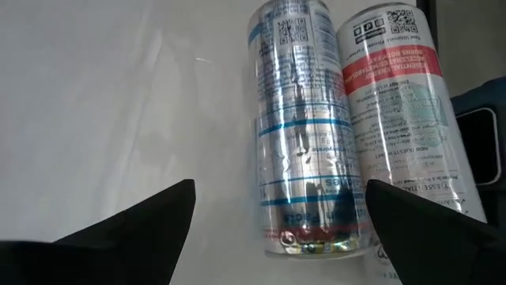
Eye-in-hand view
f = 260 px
Q: If the robot finishes with the white-and-red can at (399, 119) and moves on to the blue-and-silver can at (304, 134), is its sideways motion in the image to the right or left?
A: left
Q: If a hand at the photo's centre reaches for the white-and-red can at (399, 119), does it go right or left?
A: right
